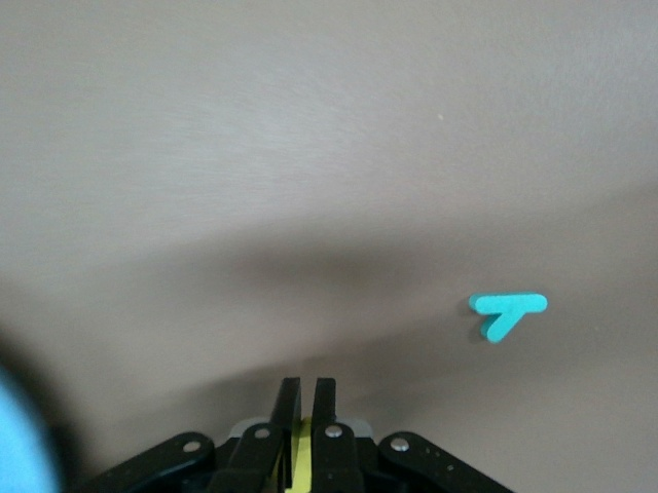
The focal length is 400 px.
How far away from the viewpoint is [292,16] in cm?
16.7

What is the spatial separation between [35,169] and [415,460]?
181 millimetres

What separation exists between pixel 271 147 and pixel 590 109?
0.484 feet

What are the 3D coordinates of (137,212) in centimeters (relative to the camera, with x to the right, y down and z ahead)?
(-8.4, -1.7, 17.0)

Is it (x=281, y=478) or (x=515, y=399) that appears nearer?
(x=281, y=478)

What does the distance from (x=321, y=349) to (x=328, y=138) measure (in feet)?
0.314

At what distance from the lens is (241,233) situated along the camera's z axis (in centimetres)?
17.5

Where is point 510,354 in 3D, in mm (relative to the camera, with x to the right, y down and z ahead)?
(87, 51, 193)

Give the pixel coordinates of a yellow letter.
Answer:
(301, 451)

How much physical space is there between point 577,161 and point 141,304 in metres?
0.210

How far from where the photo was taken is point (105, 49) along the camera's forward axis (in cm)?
16.2

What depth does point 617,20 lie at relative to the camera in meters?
0.179

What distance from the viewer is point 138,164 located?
6.62 inches

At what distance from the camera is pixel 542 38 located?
177mm

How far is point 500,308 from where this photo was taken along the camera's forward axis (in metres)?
0.183

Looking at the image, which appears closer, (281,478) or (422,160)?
(281,478)

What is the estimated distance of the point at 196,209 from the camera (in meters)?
0.172

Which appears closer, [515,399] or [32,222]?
[32,222]
